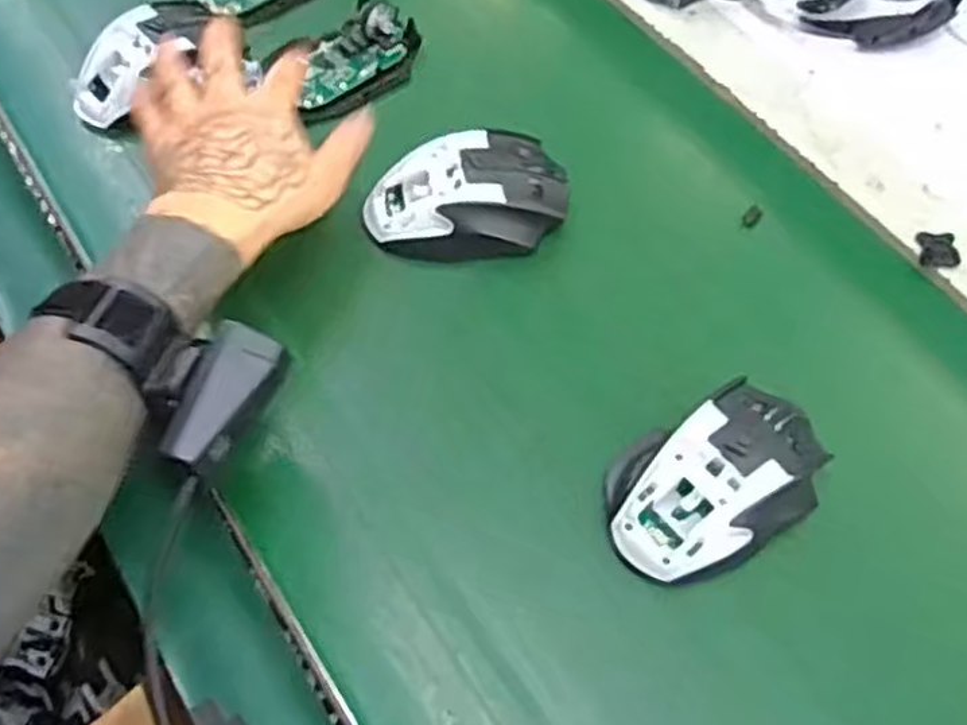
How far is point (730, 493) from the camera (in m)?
0.427
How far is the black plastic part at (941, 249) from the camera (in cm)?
53.4
